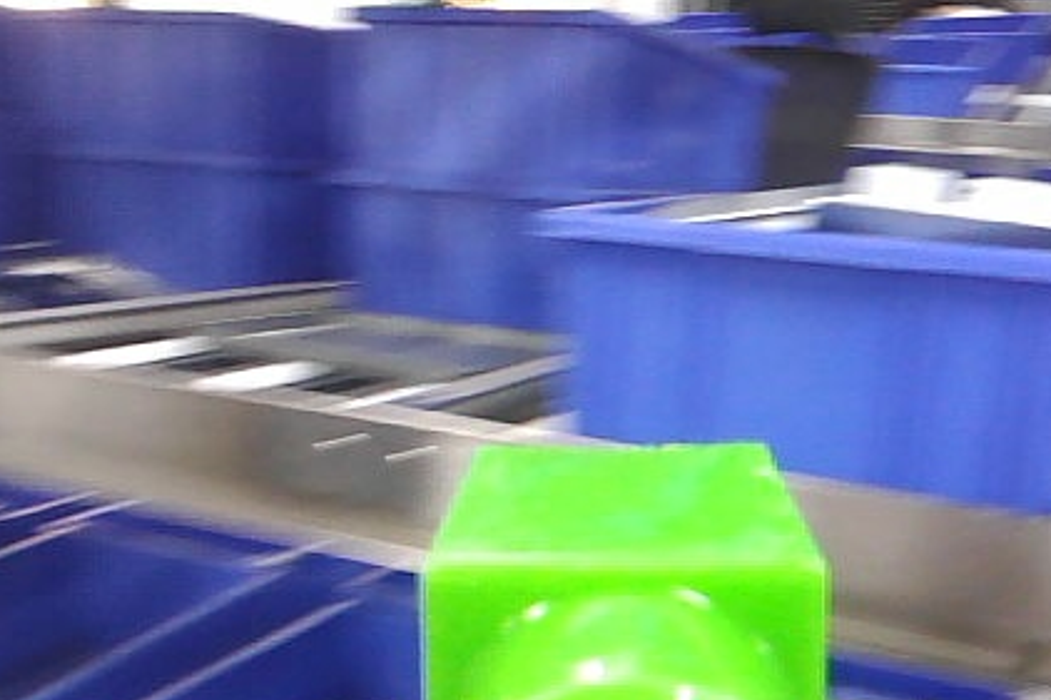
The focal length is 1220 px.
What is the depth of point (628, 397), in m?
0.838
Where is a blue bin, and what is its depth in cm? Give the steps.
Pixel: (937, 369)
Edge pixels: (819, 471), (845, 235)
Apparent size = sqrt((845 - 819)**2 + (471 - 235)**2) = 237 px
Physical size ~ 14.9 cm
Depth = focal length * physical size / apparent size = 1220 * 14.9 / 237 = 76.7 cm
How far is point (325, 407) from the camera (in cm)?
87.3
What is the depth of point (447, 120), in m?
1.214
